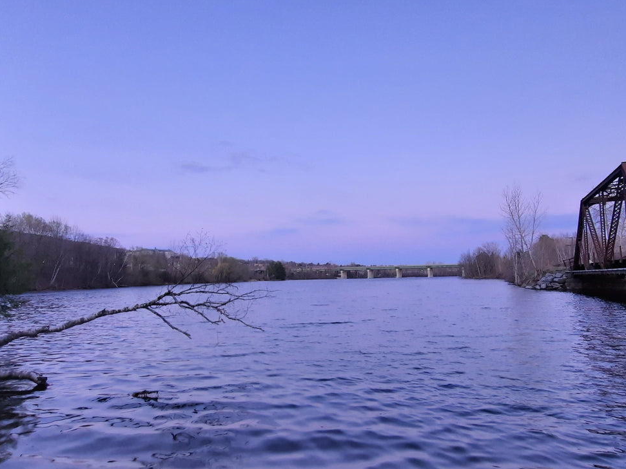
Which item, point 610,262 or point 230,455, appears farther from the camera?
point 610,262

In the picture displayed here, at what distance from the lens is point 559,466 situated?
5.89m

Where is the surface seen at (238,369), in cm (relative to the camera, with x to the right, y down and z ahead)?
(-221, 408, 1369)

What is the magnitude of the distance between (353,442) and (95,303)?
50.0 metres

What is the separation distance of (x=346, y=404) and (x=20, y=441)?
585cm

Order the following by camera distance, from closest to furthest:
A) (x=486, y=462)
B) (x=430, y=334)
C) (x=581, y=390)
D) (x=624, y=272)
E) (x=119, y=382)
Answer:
(x=486, y=462) < (x=581, y=390) < (x=119, y=382) < (x=430, y=334) < (x=624, y=272)

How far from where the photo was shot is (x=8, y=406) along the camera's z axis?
10.3 meters

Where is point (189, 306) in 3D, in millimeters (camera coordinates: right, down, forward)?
(-2994, 1789, 11273)

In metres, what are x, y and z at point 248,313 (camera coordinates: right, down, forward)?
(-5.02, 6.32, 36.24)

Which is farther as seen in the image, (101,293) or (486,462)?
(101,293)

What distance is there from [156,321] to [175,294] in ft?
72.5

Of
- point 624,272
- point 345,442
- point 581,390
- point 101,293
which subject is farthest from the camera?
point 101,293

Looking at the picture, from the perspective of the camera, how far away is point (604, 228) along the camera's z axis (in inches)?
1634

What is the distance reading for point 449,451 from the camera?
6.62m

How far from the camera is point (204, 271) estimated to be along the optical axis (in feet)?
45.8

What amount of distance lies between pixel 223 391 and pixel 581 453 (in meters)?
7.75

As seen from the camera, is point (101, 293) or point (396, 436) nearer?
point (396, 436)

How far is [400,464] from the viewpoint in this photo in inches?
245

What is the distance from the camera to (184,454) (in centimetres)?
700

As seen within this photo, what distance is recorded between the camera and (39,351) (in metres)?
19.0

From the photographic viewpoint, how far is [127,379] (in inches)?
508

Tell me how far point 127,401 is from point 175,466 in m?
4.47

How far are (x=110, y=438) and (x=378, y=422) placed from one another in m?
4.67
